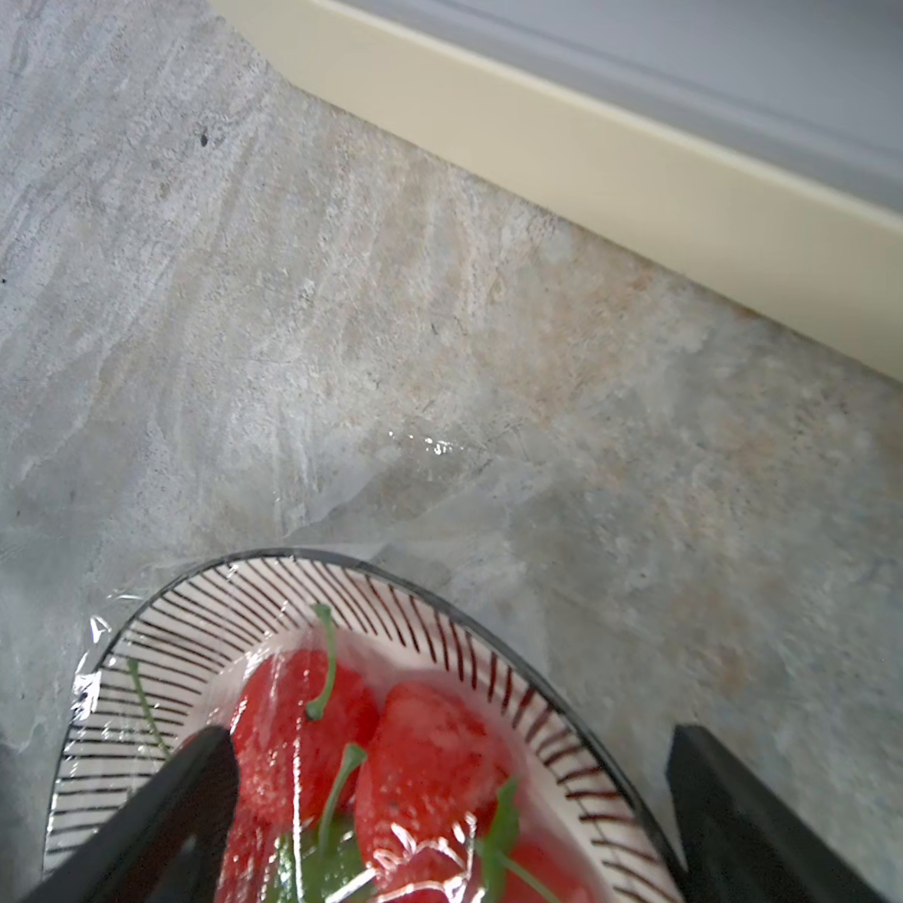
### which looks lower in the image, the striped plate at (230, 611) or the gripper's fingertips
The gripper's fingertips

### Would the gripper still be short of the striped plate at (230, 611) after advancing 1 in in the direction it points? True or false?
True

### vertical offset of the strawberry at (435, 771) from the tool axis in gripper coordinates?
Down by 1.0 in

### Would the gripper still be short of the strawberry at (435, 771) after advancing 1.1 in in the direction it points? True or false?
False

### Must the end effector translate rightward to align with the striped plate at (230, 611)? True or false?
False

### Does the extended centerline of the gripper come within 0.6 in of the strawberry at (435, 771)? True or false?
False

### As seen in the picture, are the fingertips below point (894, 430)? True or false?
True

